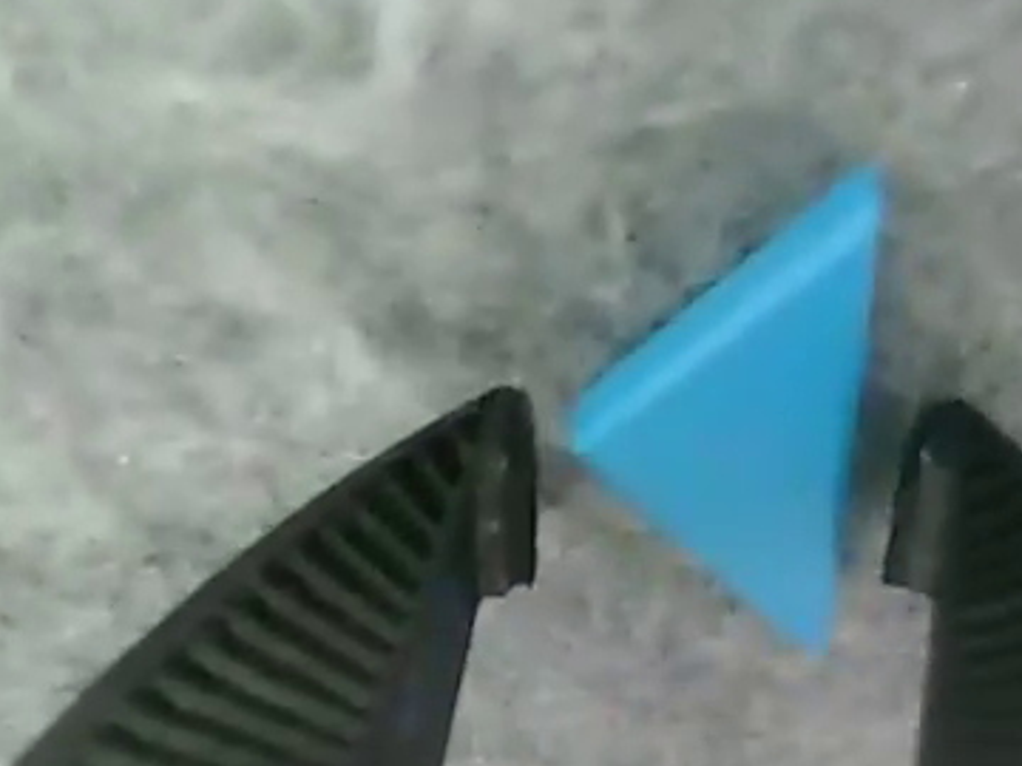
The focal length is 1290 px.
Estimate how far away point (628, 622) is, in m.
0.133
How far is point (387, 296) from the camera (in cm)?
11.6
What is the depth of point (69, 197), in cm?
11.3
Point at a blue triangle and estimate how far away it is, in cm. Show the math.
Position in the image: (750, 404)
Opposite edges: (603, 374), (861, 411)
Apparent size = √((861 - 603)² + (411 - 374)²) = 261 px
Real size ≈ 2.3 cm
Distance = focal length × real size / apparent size = 1290 × 2.3 / 261 = 11.4 cm
